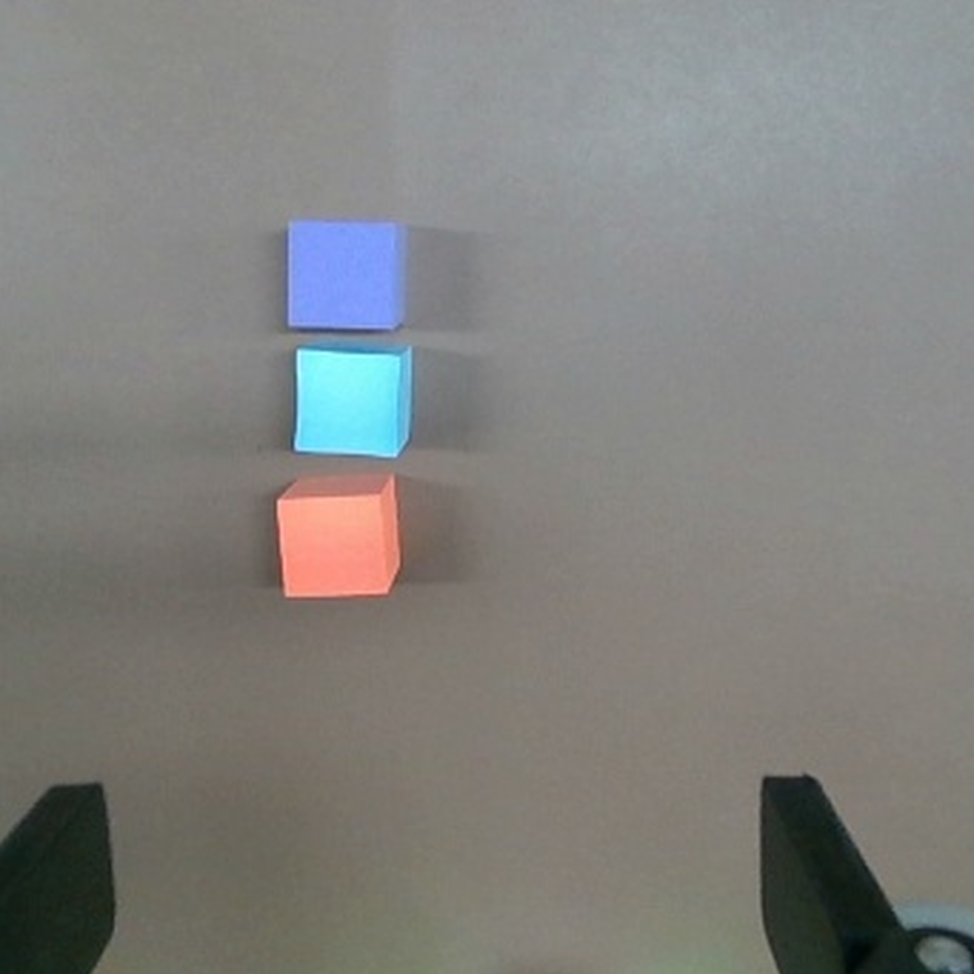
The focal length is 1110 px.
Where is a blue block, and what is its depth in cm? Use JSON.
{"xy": [347, 264], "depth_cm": 62.7}
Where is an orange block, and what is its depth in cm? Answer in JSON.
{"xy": [341, 526], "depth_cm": 65.5}
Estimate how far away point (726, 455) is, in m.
0.701
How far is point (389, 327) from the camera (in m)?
0.632
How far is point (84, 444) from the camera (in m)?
0.711
